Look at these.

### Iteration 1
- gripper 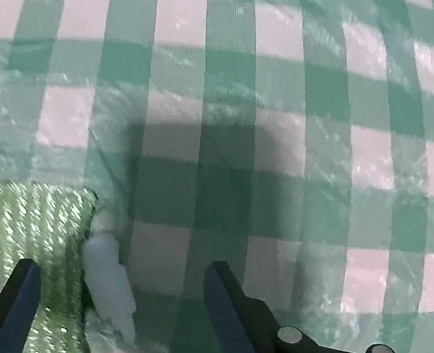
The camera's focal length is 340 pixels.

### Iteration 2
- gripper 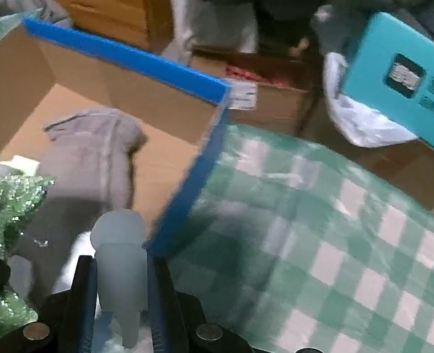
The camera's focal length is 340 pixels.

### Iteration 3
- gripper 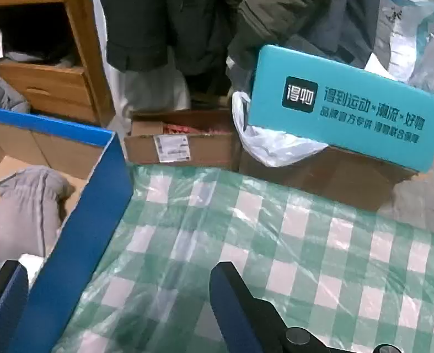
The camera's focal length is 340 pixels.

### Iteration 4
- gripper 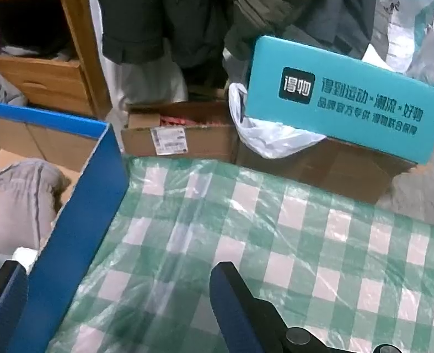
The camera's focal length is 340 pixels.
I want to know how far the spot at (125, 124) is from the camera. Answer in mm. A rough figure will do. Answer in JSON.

{"value_mm": 877}

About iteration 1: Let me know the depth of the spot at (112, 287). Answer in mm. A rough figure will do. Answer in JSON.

{"value_mm": 149}

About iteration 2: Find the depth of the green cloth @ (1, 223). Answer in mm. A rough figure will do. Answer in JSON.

{"value_mm": 138}

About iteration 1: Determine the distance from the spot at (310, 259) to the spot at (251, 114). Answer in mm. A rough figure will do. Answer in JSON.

{"value_mm": 82}

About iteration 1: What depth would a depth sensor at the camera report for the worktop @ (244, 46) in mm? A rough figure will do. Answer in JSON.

{"value_mm": 188}

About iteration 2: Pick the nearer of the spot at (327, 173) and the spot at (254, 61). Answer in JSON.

{"value": "spot at (327, 173)"}

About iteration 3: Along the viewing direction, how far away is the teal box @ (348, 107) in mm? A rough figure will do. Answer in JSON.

{"value_mm": 497}

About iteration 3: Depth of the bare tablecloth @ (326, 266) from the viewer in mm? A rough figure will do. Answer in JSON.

{"value_mm": 370}

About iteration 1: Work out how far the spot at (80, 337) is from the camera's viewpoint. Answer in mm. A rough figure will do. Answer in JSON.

{"value_mm": 140}

